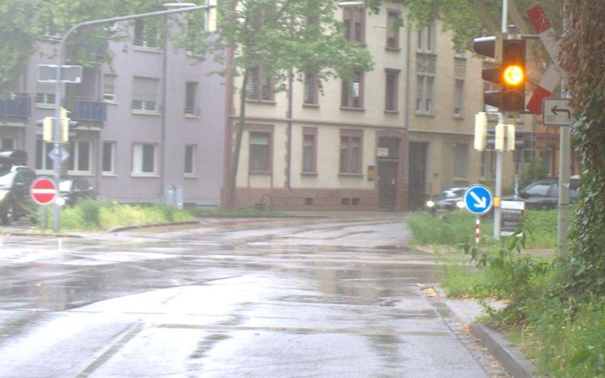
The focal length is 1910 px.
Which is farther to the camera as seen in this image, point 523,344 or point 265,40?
point 265,40

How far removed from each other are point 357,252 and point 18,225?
331 inches

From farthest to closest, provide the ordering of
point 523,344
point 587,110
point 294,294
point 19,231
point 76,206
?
point 76,206, point 19,231, point 294,294, point 587,110, point 523,344

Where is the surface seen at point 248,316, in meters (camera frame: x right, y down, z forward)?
(-0.57, 1.34, 20.20)

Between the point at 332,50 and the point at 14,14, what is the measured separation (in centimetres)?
1586

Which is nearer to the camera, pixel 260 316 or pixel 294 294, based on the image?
pixel 260 316

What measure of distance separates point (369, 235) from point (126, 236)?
6172mm

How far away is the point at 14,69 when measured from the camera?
7682cm

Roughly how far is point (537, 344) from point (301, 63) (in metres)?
61.8

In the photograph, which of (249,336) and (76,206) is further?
(76,206)

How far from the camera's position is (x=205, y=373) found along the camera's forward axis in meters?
14.9

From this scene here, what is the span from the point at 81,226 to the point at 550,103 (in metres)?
29.7

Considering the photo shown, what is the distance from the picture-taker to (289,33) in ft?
254

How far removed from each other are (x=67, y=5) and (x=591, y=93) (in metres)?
50.2

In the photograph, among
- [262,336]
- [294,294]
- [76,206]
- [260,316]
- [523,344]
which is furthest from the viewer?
[76,206]

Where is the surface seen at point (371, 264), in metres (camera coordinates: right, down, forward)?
(1.53, 1.68, 42.74)

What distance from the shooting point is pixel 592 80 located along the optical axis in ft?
58.5

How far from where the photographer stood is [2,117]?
73.7 m

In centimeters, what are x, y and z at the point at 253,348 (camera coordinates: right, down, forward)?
(-44, 141, 1698)

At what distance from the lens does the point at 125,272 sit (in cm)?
4562

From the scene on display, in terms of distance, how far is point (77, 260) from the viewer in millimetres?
45174

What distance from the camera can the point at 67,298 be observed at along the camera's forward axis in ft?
148

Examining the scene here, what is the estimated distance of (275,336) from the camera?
1821 centimetres
